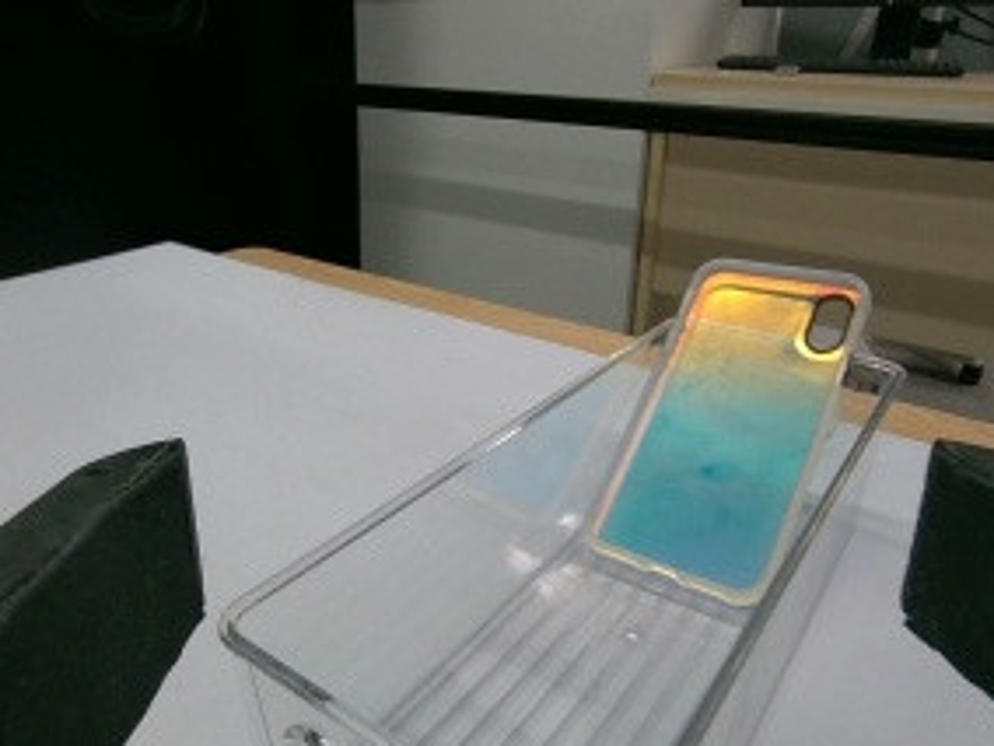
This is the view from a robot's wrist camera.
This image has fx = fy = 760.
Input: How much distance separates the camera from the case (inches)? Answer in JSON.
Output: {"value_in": 9.4}
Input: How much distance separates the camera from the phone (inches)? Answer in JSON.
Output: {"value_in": 11.6}
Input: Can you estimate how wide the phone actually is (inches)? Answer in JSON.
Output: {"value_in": 2.8}
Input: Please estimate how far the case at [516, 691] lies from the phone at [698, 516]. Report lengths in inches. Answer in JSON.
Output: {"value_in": 4.1}
